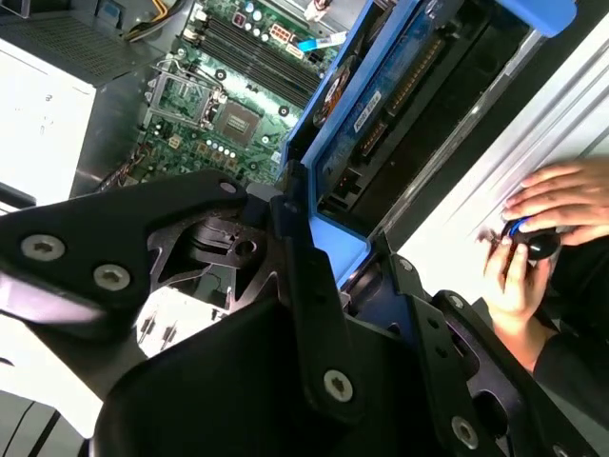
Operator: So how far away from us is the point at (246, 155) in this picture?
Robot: 442 millimetres
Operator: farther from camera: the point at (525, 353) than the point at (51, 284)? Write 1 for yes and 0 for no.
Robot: 1
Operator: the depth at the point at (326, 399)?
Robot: 62 millimetres
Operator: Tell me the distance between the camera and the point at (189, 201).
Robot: 95 millimetres
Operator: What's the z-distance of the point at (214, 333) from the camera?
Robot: 71 millimetres
